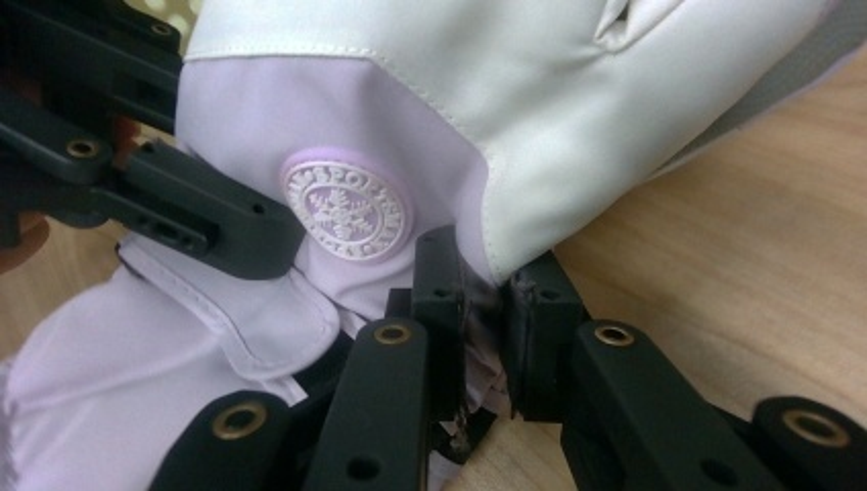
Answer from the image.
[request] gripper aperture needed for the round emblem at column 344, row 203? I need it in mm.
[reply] Approx. 24 millimetres.
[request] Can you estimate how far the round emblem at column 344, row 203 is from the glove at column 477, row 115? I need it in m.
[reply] Approx. 0.030 metres.
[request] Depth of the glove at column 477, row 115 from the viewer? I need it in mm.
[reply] Approx. 76 millimetres.
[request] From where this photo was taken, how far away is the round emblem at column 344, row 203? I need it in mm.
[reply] Approx. 85 millimetres.
